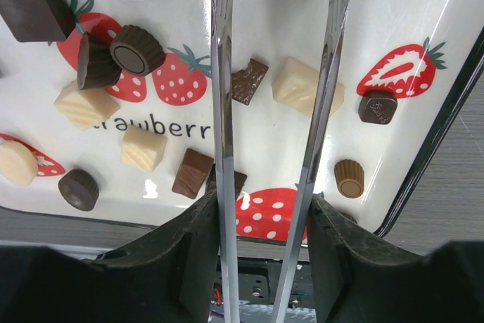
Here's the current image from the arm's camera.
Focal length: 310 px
[request] What depth does the camera see the round dark chocolate at [77, 185] at?
[reply] About 233 millimeters.
[request] I'd like to know the width of the round dark chocolate at [77, 185].
[reply] About 32 millimeters.
[request] Which has the lower depth value, the cream block at [88, 106] or the white strawberry-print tray?
[reply] The white strawberry-print tray.
